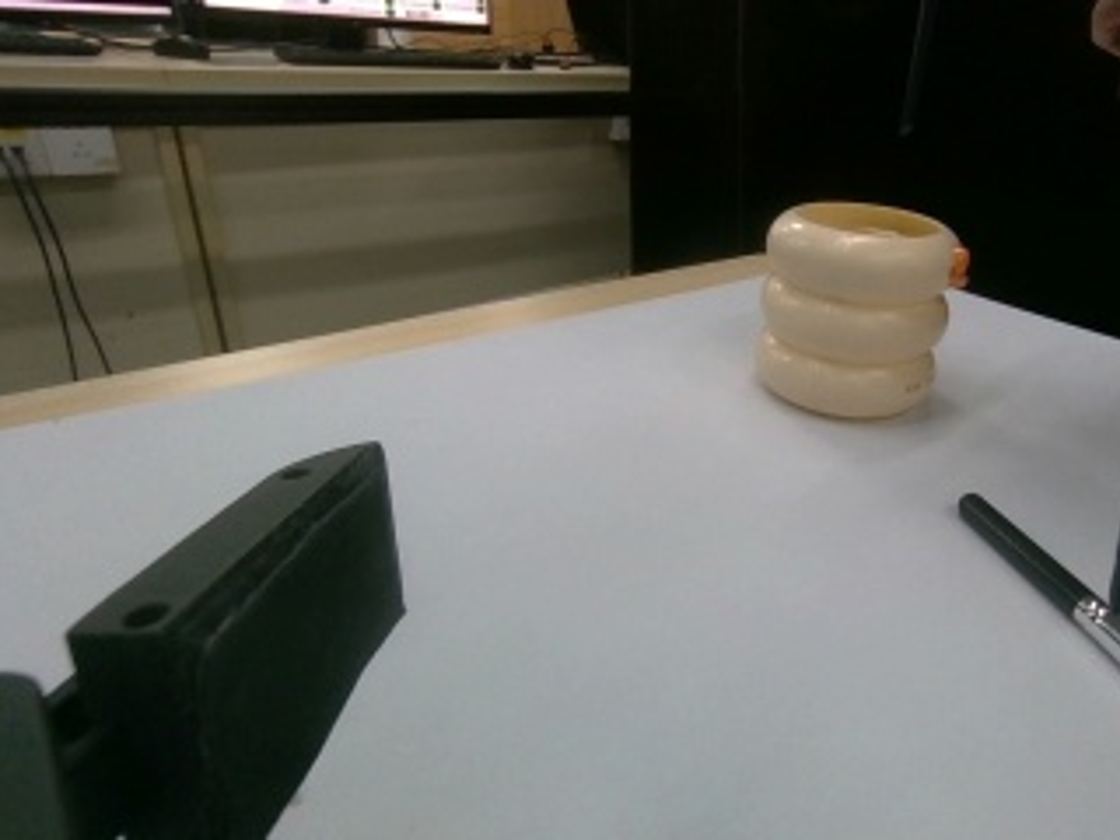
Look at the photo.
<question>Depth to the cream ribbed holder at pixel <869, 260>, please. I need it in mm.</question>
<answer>367 millimeters</answer>
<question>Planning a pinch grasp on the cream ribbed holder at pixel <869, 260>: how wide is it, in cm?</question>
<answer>9.5 centimeters</answer>
